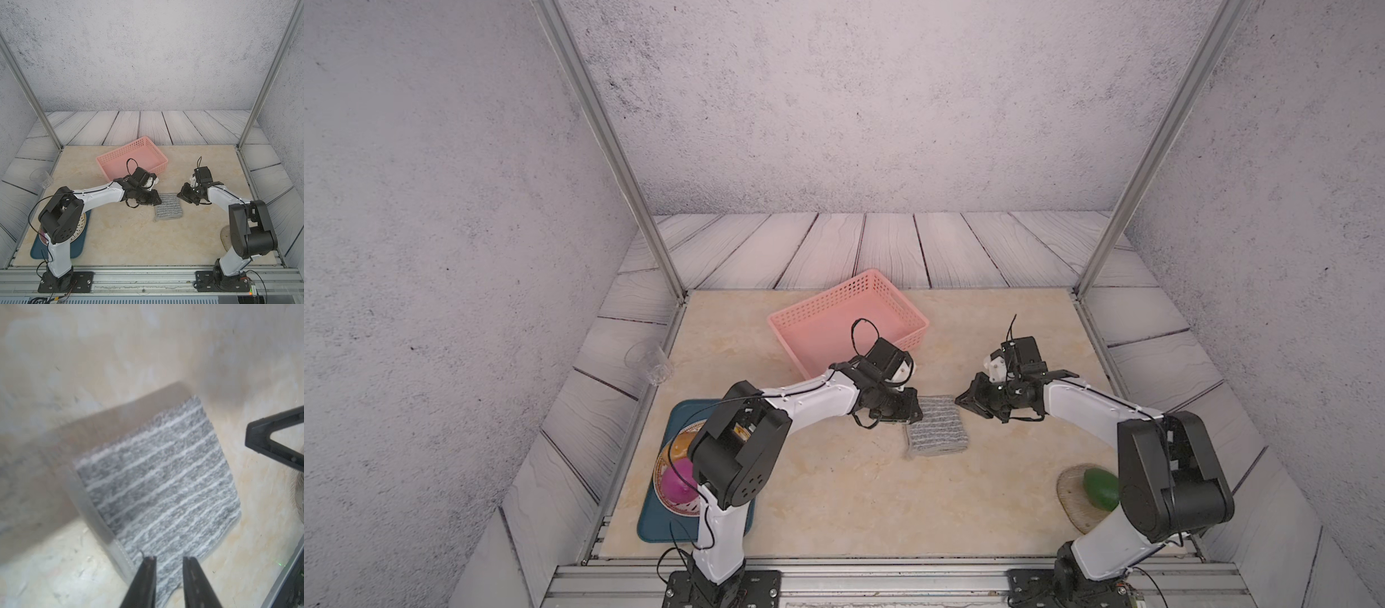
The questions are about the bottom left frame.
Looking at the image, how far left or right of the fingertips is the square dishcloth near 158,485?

Left 0.002 m.

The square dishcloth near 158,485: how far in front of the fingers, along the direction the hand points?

0.041 m.

